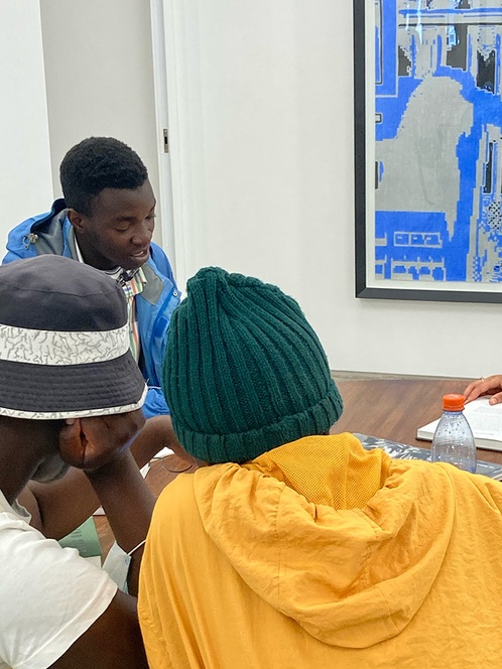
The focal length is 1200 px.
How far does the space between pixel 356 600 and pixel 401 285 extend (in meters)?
4.07

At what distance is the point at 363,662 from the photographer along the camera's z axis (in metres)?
1.08

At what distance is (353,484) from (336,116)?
405 centimetres

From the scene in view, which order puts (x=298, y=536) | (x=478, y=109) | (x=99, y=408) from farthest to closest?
(x=478, y=109)
(x=99, y=408)
(x=298, y=536)

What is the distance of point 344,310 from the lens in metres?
5.19

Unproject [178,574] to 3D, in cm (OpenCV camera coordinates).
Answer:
(-7, 23, 115)

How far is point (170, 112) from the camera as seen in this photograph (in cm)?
524

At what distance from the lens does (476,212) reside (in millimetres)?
4879

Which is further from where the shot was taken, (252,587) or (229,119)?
(229,119)

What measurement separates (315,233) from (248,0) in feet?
3.26

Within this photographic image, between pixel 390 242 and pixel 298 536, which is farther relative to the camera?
pixel 390 242

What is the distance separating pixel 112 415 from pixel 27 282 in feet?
0.57

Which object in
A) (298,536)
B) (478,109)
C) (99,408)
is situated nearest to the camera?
(298,536)

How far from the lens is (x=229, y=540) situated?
1.08 meters

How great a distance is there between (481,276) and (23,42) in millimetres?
2050

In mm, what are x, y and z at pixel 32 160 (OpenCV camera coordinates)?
(-731, -579, 4098)

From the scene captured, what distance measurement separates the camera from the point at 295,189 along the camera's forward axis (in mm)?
5157

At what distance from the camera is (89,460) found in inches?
53.2

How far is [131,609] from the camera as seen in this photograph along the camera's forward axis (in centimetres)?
133

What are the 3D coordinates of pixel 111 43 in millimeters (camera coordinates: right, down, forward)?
(-609, -1267, 5373)

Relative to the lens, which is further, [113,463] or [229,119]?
[229,119]

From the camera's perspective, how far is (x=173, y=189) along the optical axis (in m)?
5.29

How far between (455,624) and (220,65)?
14.2 feet
